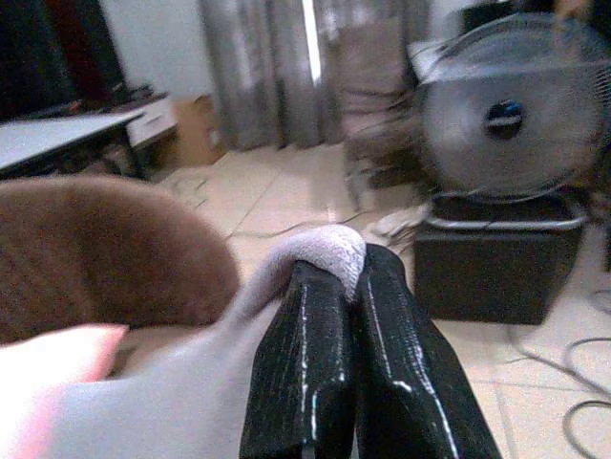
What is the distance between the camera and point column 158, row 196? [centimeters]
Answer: Roughly 81.1 centimeters from the viewpoint.
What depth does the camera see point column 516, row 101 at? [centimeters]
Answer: 93.8 centimeters from the camera.
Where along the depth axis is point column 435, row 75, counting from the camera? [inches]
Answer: Maybe 40.6 inches.
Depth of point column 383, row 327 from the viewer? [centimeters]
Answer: The depth is 6.5 centimeters.
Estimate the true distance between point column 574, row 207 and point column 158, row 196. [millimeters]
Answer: Estimated: 1046 millimeters.
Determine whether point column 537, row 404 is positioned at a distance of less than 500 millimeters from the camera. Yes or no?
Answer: No.
